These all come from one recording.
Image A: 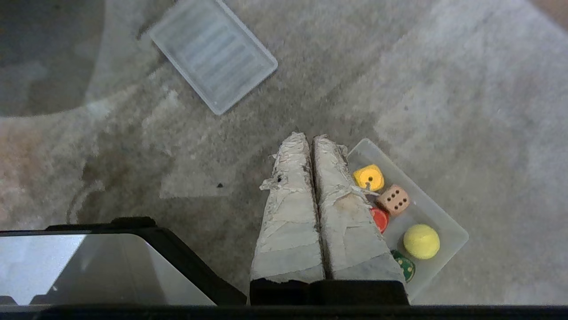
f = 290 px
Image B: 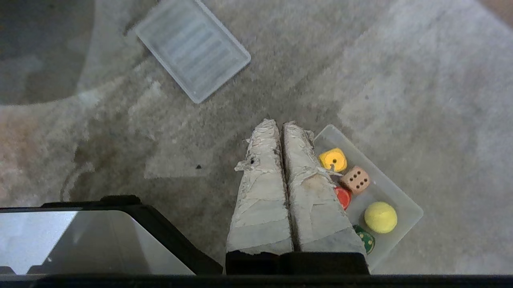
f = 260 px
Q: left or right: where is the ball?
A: right
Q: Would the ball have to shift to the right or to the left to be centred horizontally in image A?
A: left
